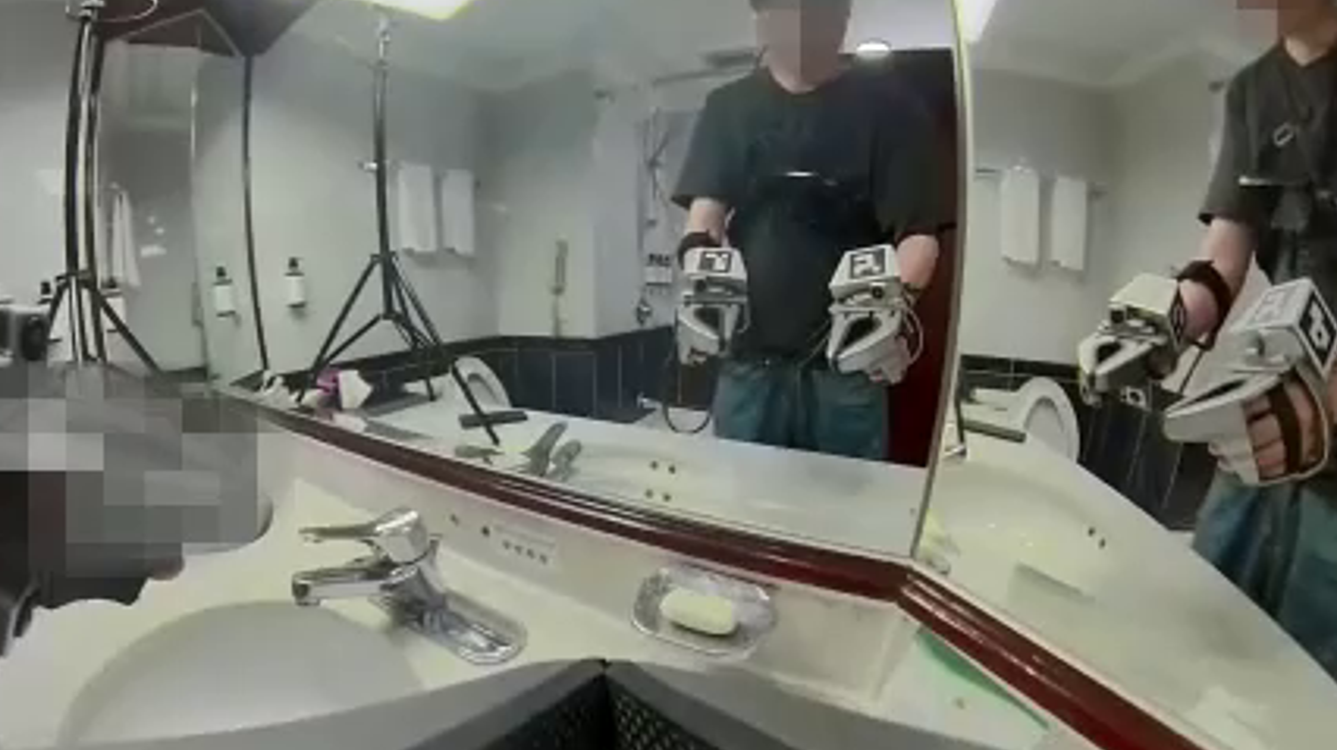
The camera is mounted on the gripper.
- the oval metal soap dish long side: 10.8cm
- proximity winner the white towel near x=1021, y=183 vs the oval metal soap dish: the oval metal soap dish
